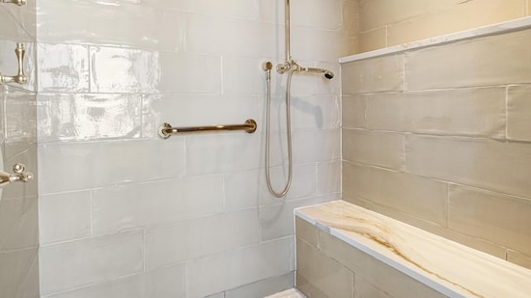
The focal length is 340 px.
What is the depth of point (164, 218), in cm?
152.7
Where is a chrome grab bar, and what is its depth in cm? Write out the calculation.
Pixel: (200, 129)
Endpoints: (158, 131), (256, 125)
Size in the image = sqrt((256 - 158)^2 + (131 - 125)^2) = 98 px
Actual size: about 43.7 cm
Depth = focal length * actual size / size in the image = 340 * 43.7 / 98 = 151.6 cm
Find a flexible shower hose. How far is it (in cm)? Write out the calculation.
Pixel: (288, 135)
Endpoints: (269, 70), (278, 197)
Size in the image = sqrt((278 - 269)^2 + (197 - 70)^2) = 127 px
Actual size: about 65.8 cm
Depth = focal length * actual size / size in the image = 340 * 65.8 / 127 = 176.2 cm
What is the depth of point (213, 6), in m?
1.616
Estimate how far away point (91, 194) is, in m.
1.399
